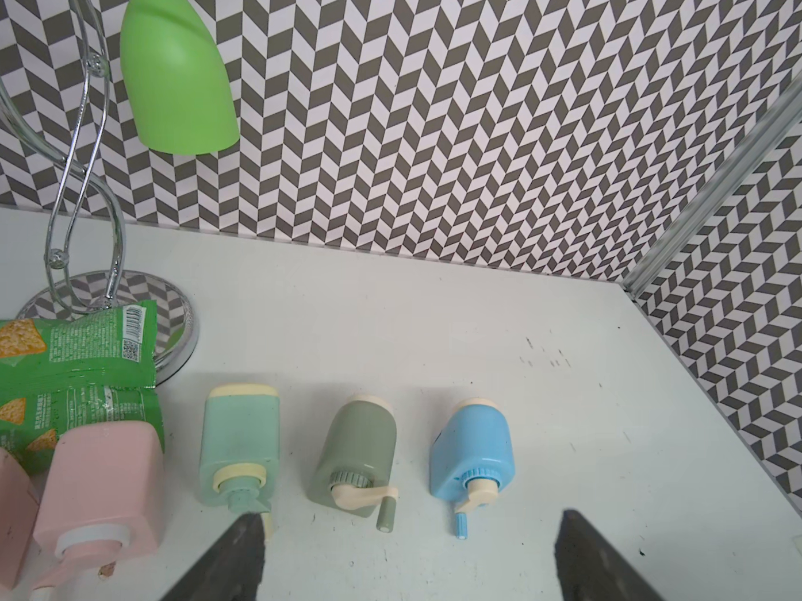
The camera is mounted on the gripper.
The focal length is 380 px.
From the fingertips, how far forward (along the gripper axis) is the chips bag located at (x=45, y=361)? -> 176 millimetres
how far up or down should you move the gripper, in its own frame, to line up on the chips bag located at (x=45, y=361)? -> down: 79 millimetres
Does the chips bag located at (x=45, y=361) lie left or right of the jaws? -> left
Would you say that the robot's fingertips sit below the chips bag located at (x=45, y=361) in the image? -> yes
